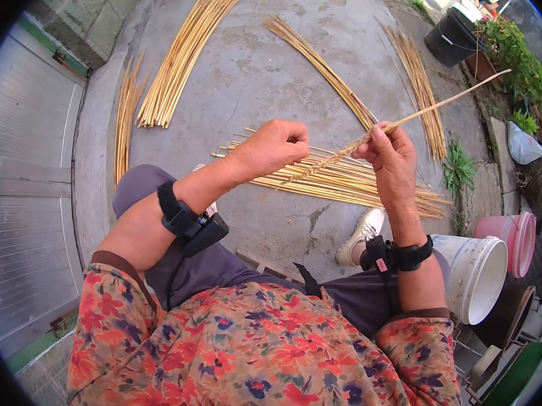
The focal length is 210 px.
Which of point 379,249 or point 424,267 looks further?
point 379,249

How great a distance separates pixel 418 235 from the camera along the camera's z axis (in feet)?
0.744

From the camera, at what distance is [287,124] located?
0.246 meters

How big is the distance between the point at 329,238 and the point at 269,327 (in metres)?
0.532

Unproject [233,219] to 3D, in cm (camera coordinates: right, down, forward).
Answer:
(-12.5, 5.6, 69.6)

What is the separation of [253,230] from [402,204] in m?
0.527

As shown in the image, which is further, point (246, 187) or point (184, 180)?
point (246, 187)

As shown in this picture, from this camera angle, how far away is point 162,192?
224 mm

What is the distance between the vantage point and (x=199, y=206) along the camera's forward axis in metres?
0.234

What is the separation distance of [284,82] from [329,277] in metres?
0.748

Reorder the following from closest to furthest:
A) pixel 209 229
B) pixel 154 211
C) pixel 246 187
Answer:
1. pixel 154 211
2. pixel 209 229
3. pixel 246 187

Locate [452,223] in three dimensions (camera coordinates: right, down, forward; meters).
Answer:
(0.883, 0.104, 0.727)

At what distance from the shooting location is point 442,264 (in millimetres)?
274

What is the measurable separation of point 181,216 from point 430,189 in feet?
3.151

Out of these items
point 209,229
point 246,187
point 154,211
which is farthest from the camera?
point 246,187

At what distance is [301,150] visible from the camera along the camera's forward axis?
24.8 centimetres

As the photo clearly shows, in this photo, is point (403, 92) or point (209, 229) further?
point (403, 92)

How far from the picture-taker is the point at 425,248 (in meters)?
0.226

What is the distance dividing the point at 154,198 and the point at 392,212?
0.302 m

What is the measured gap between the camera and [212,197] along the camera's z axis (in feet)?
0.773

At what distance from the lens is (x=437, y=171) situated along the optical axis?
0.716 m

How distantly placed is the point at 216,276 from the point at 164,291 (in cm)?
10.5

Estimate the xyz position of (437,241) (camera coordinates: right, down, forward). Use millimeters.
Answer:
(663, 157, 627)
